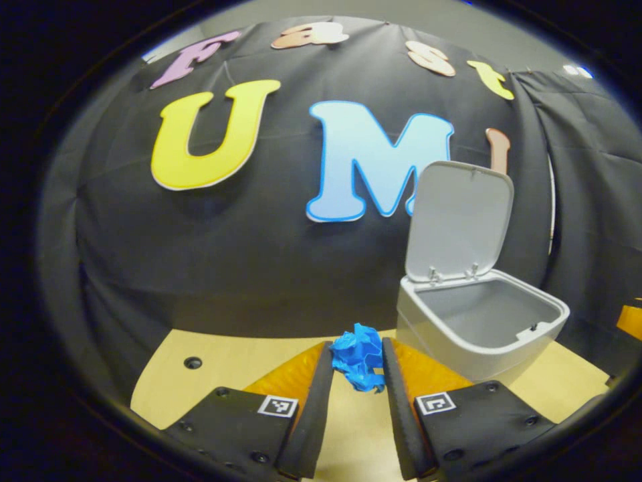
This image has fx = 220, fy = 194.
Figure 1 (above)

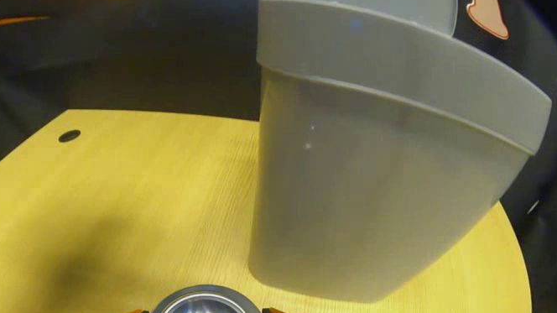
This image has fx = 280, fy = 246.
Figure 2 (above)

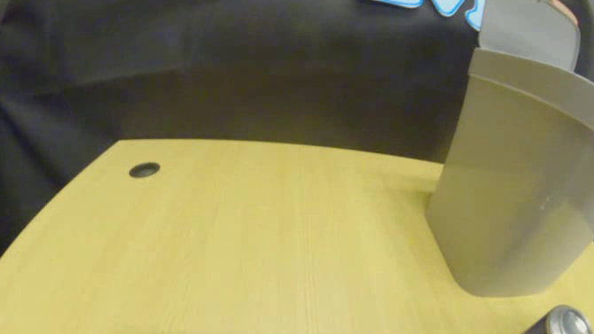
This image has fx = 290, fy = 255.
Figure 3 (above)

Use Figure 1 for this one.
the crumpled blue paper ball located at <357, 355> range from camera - 11 centimeters
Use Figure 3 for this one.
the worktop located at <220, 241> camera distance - 31 centimeters
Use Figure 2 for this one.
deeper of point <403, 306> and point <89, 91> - point <89, 91>
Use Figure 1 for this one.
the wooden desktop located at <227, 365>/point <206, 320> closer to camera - the wooden desktop located at <227, 365>
